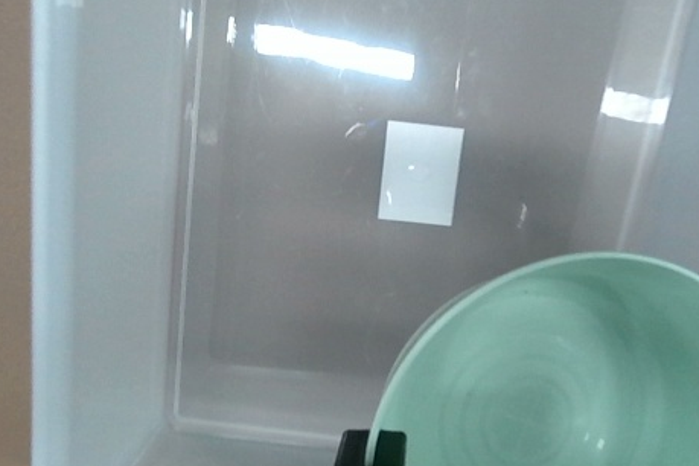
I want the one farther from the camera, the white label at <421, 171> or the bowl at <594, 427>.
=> The white label is further away.
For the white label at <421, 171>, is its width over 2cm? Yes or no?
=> Yes
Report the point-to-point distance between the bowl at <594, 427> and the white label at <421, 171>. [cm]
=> About 13.7cm, straight-line.
